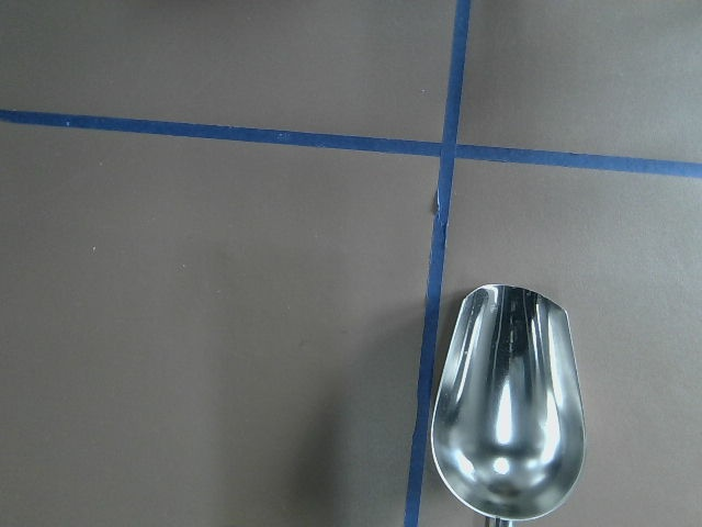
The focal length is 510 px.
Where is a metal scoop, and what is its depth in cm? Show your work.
Position in the image: (509, 413)
Opposite edges: (437, 396), (584, 417)
Span in pixels = sqrt((584 - 437)**2 + (417 - 396)**2) = 148 px
True span ~ 9.7 cm
Distance = focal length * true span / span in pixels = 510 * 9.7 / 148 = 33.4 cm
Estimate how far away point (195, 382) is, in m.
0.377
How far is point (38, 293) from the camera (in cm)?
38.6
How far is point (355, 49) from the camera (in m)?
0.368
